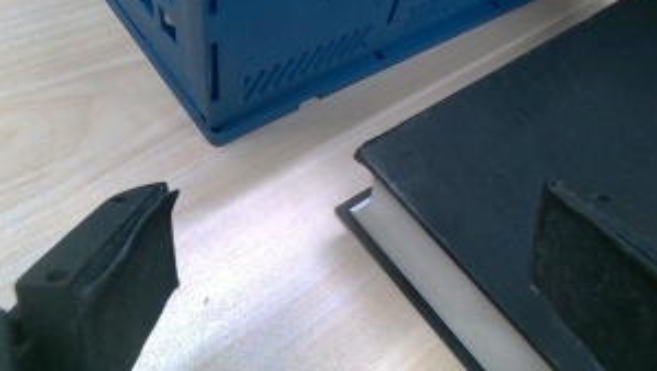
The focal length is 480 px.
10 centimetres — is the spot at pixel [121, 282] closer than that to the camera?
yes

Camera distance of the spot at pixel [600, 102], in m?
about 0.173 metres

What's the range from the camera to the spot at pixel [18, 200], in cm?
about 15.3 centimetres

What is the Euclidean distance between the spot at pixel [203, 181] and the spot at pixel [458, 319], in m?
about 0.097 metres

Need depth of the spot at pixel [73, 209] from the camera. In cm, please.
about 15.5 centimetres

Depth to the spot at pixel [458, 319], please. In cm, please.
about 14.7 centimetres

